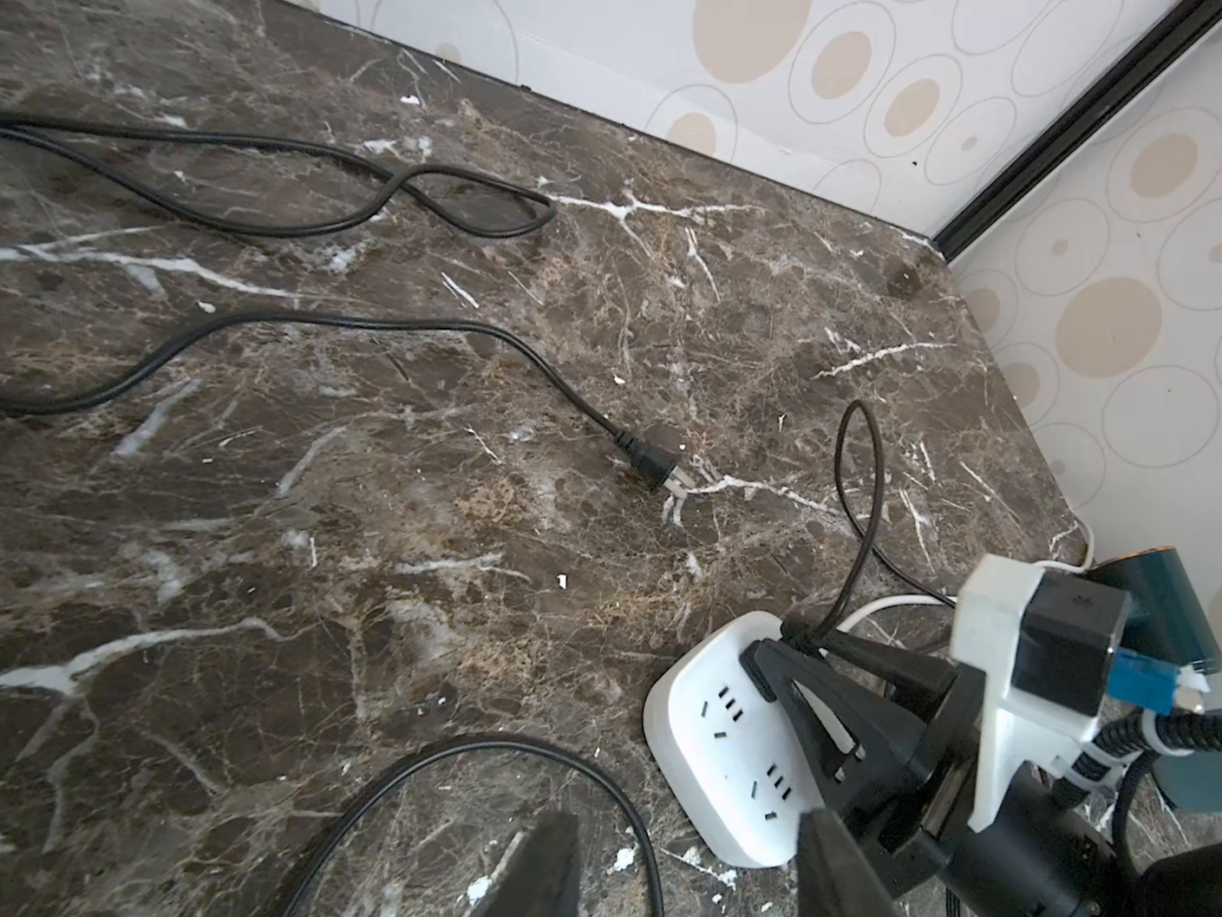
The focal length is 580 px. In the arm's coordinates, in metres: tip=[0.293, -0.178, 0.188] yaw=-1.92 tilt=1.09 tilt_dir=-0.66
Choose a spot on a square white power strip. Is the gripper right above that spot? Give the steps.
Square white power strip: pixel (723, 743)
Going straight down, the gripper lands at: (452, 867)
Error right in the picture ≈ 0.108 m
Error up in the picture ≈ 0.048 m
Picture right, in the arm's axes = (cos(yaw), sin(yaw)) = (cos(-1.92), sin(-1.92)) = (-0.342, -0.940)
Picture up, in the arm's axes = (-sin(yaw), cos(yaw)) = (0.940, -0.342)
Move = error right × picture right + error up × picture up = 0.108 × (-0.342, -0.940) + 0.048 × (0.940, -0.342) = (0.008, -0.118) m
Goal = tip + move = (0.293, -0.178) + (0.008, -0.118) = (0.301, -0.296) m
Distance to move = √(0.008² + (-0.118)²) = 0.118 m
Lined up (within 0.02 m)? 0.118 ≥ 0.02, so no
